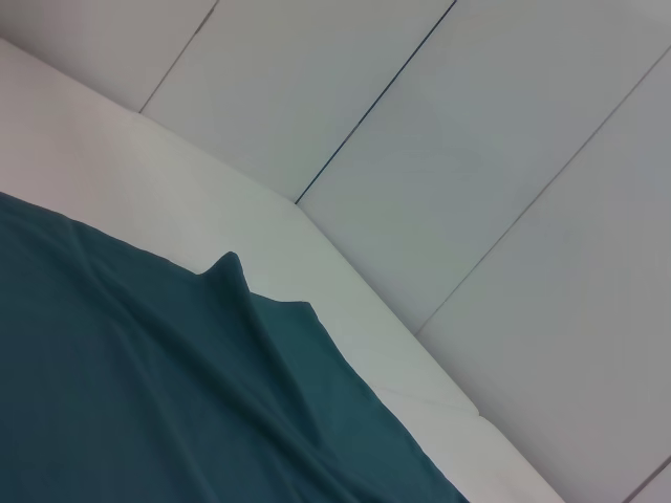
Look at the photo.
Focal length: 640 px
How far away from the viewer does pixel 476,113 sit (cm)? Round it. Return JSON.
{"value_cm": 113}
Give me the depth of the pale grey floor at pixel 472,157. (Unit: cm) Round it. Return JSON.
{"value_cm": 111}
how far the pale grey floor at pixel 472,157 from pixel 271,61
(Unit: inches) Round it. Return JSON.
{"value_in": 15}
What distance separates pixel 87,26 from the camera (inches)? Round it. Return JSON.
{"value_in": 36}
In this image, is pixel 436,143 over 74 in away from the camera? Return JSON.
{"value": false}
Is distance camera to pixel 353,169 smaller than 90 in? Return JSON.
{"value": true}
